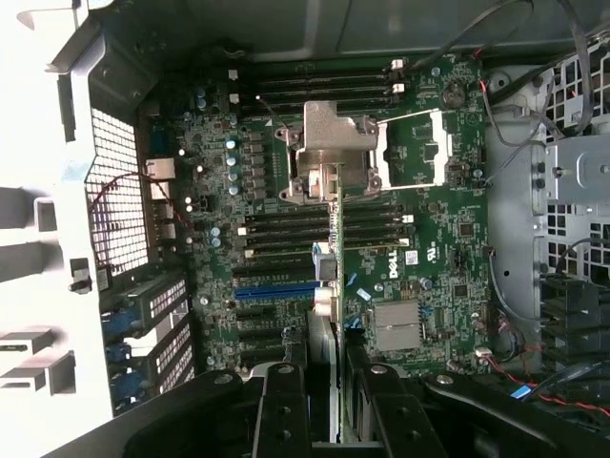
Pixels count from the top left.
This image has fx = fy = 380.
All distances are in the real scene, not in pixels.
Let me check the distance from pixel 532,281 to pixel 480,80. about 0.202 meters
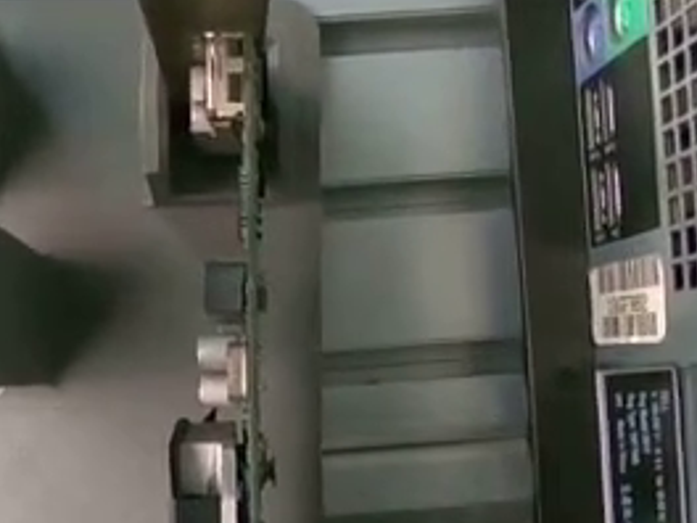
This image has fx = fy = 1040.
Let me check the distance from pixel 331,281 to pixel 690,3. about 0.101 meters
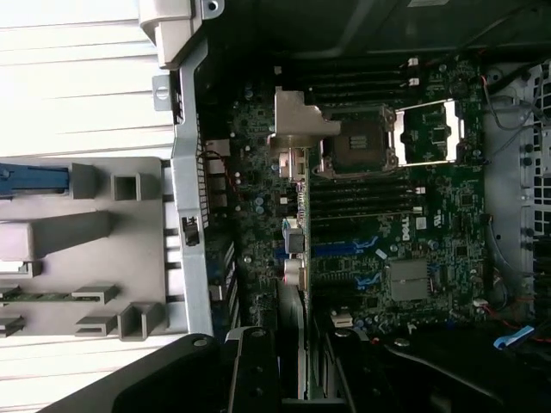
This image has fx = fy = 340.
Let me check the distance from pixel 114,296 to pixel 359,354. about 0.367 meters
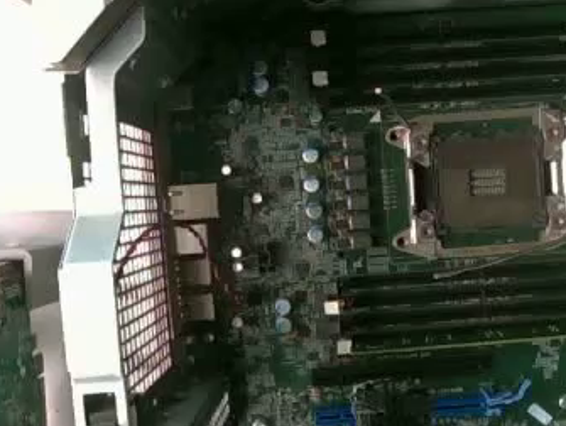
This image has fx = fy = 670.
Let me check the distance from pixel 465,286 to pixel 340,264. about 0.067 meters
